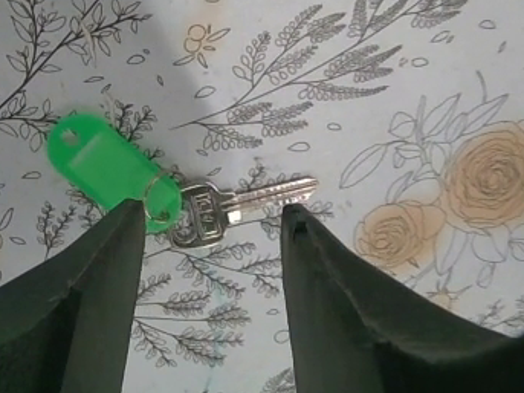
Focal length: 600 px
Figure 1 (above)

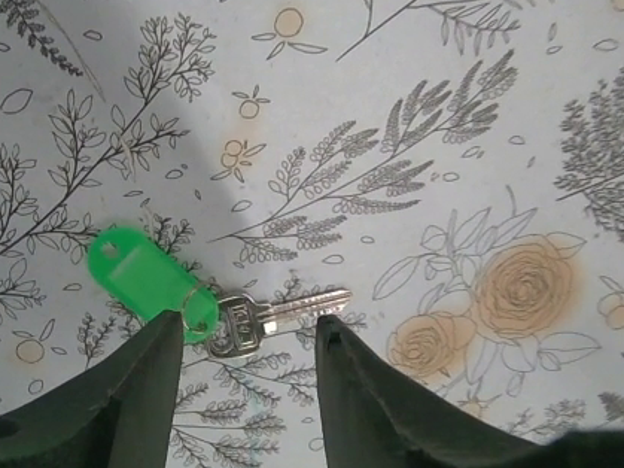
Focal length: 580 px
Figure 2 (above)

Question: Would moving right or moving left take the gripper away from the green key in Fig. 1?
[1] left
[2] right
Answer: [2] right

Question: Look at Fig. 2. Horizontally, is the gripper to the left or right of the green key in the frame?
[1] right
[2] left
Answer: [1] right

